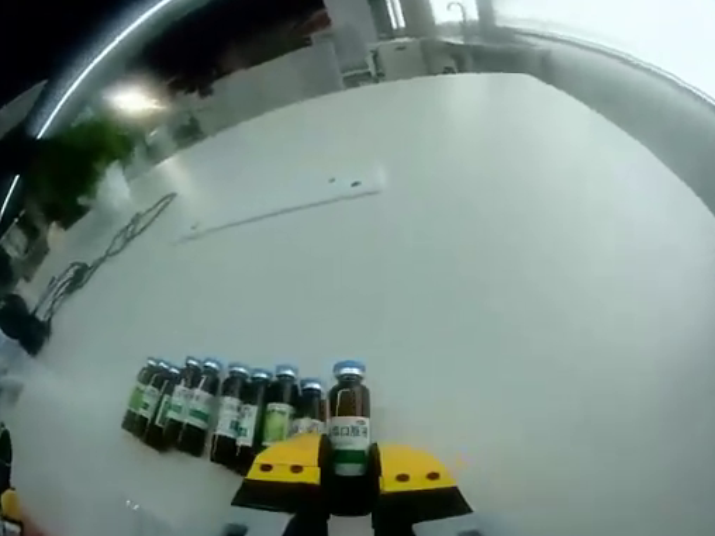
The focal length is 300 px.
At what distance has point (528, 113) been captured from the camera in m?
0.40

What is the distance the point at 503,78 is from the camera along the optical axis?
1.982 feet

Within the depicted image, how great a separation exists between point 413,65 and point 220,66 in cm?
285.2

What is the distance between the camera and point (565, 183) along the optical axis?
0.25m

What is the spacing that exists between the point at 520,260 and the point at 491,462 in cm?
14.3

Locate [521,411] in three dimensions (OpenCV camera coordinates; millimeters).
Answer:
(89, 75, 129)

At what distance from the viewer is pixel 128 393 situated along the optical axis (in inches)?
7.94

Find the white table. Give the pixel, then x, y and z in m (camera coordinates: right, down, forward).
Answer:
(498,273), at (0.101, 0.002, 0.197)

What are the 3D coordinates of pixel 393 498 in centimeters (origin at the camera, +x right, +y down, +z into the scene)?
(1.0, 6.3, 6.4)

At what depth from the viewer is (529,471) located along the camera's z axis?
105 mm

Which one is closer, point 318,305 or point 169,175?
point 318,305

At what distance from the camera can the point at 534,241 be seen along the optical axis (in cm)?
20.9

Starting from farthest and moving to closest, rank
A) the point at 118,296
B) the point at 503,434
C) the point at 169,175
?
the point at 169,175, the point at 118,296, the point at 503,434

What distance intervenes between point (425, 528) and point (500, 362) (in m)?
0.12

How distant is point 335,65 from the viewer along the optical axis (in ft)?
2.94

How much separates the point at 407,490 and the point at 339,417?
43 millimetres

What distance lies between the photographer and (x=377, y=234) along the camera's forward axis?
0.26 metres

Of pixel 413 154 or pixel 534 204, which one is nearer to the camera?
pixel 534 204
